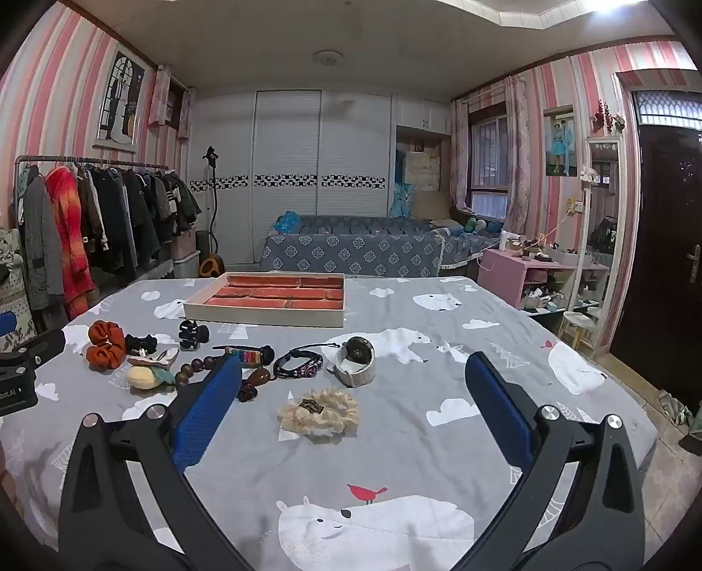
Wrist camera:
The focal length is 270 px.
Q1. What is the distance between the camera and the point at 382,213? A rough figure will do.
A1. 384 centimeters

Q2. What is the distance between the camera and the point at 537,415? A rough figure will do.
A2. 6 centimeters

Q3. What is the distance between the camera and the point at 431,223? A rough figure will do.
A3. 361 centimeters

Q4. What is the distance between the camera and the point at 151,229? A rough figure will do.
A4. 163 centimeters

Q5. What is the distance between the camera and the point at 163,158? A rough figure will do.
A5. 256 centimeters

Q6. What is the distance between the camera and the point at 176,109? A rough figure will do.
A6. 261 centimeters

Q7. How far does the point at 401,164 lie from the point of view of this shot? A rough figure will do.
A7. 376 centimeters

